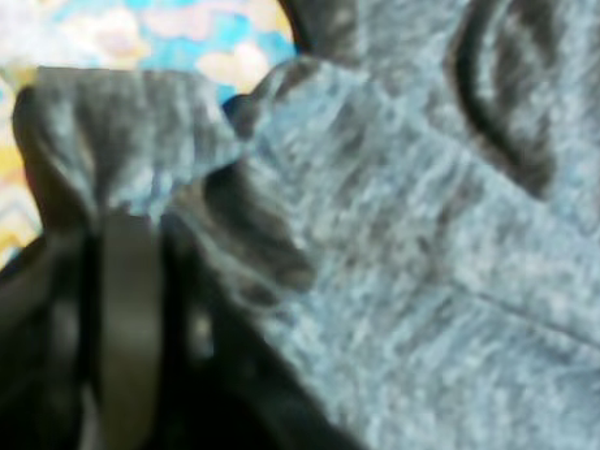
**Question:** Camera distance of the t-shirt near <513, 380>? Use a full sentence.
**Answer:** The distance from the camera to the t-shirt near <513, 380> is 6 inches.

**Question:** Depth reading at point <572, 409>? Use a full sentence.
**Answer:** The camera sees point <572, 409> at a depth of 6 inches.

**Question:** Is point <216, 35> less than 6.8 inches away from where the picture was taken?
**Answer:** Yes.

